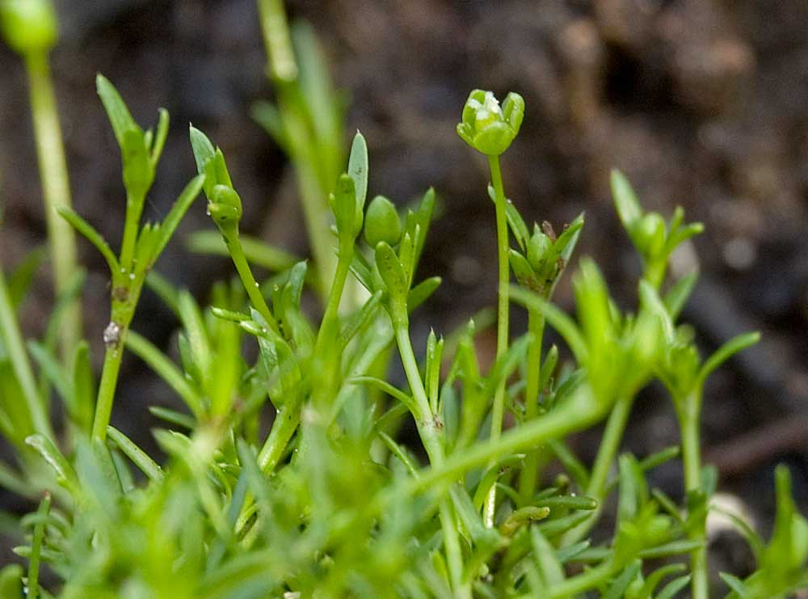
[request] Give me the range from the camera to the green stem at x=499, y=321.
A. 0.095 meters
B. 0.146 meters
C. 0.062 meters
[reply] C.
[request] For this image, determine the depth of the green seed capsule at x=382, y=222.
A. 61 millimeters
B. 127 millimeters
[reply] A.
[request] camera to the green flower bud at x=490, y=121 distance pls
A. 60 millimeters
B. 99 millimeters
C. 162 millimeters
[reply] A.
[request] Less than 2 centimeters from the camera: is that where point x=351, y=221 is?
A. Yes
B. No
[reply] B.
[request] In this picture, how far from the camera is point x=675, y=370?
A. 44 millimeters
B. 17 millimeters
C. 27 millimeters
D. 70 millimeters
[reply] D.
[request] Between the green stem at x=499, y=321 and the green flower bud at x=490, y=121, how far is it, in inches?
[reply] 0.3 inches
